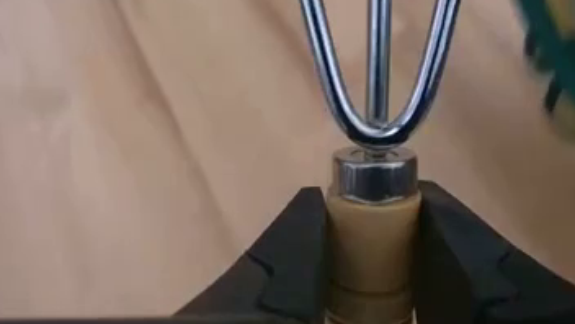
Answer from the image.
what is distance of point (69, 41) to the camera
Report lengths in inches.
It's roughly 13.2 in from the lens.
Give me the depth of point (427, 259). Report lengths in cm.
Somewhere near 8.3 cm.
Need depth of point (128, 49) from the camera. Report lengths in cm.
32.1 cm or so.
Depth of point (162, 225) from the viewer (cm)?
26.7 cm from the camera.
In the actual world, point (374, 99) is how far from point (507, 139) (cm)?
I get 16.6 cm.
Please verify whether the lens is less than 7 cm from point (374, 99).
No.
